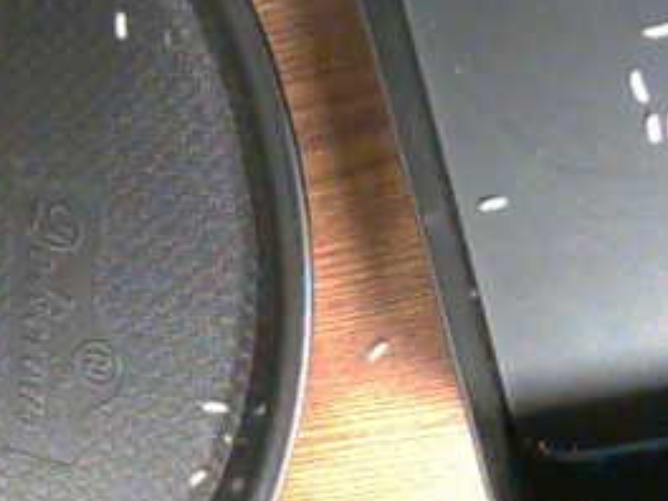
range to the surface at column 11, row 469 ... 9.6 in
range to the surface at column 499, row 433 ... 8.5 in
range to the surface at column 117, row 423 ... 9.3 in
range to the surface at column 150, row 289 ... 8.9 in
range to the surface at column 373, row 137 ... 8.5 in
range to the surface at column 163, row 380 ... 9.2 in
